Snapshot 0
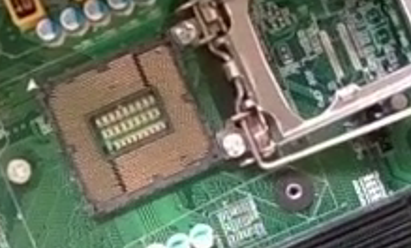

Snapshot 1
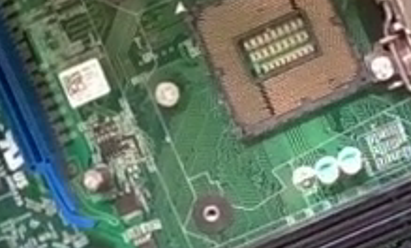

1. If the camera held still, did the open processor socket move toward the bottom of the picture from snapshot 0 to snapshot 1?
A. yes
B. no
B
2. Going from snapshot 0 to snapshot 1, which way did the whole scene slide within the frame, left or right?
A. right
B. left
A
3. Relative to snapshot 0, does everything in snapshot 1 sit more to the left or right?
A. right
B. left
A
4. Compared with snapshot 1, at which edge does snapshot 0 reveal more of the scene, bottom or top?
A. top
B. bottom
A
